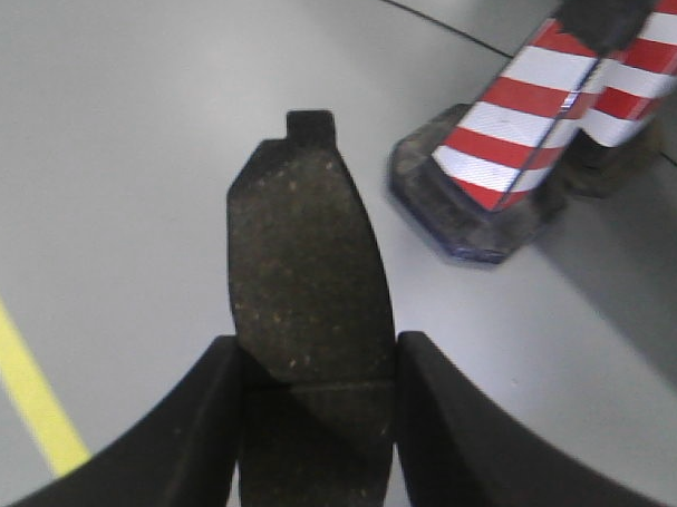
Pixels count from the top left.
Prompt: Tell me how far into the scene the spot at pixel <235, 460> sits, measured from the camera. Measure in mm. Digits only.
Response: 119

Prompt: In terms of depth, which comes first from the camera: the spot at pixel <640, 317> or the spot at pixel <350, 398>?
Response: spot at pixel <350, 398>

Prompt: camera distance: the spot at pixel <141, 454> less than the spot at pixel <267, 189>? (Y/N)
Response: Y

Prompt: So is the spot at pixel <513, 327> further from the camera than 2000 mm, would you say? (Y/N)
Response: N

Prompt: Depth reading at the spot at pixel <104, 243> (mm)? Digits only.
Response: 1086

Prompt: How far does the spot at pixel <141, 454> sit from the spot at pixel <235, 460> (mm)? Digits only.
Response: 38

